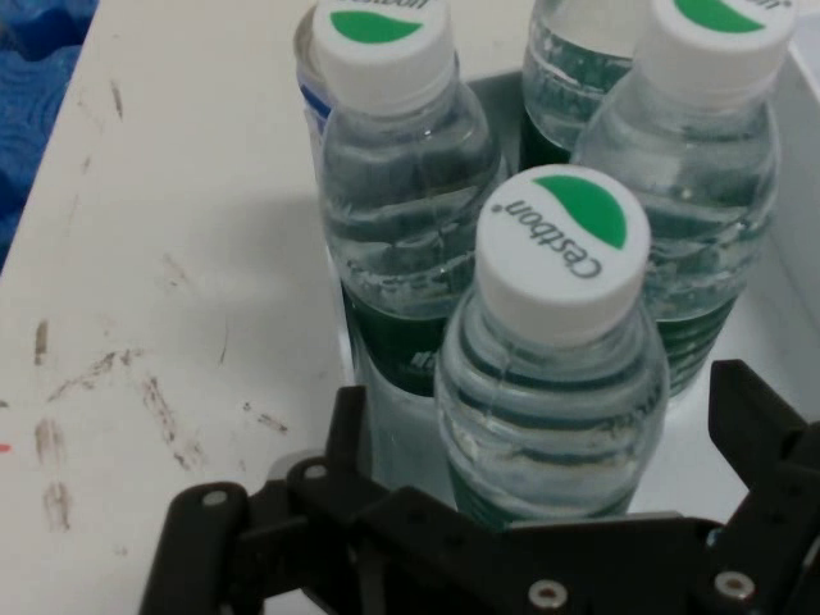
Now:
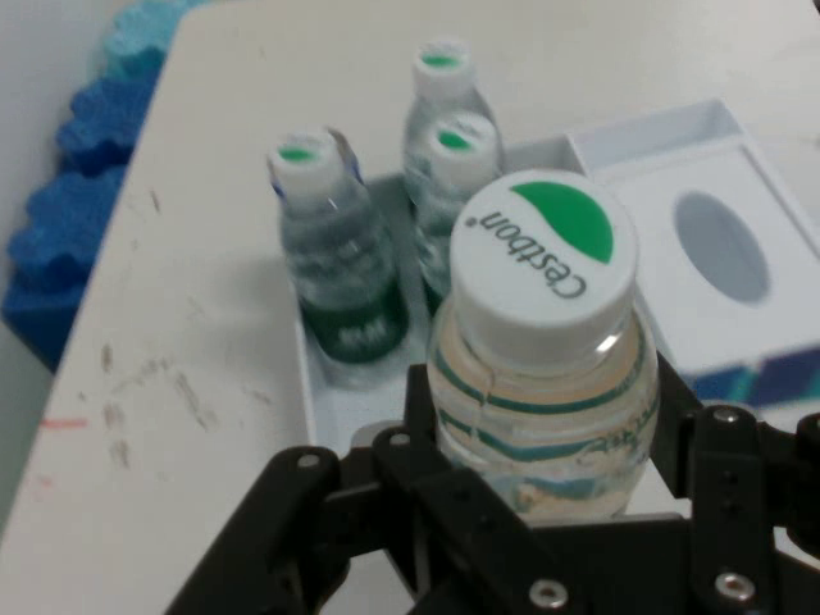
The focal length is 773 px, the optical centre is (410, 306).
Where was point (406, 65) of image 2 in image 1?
out of view
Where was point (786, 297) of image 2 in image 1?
out of view
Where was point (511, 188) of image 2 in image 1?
moved
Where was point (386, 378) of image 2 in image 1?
hidden
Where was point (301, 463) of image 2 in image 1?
on the gripper
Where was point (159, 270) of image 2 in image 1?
[121, 208]
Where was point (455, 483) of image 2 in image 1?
on the gripper
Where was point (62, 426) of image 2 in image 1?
out of view
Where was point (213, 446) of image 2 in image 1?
hidden
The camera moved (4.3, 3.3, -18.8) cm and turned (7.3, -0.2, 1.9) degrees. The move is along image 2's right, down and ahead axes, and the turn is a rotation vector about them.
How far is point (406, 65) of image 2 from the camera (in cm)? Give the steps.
Match in image 1: out of view, so can't triangulate
Estimated depth ≈ 70.7 cm
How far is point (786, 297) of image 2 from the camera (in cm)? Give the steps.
Match in image 1: out of view, so can't triangulate
Estimated depth ≈ 42.0 cm
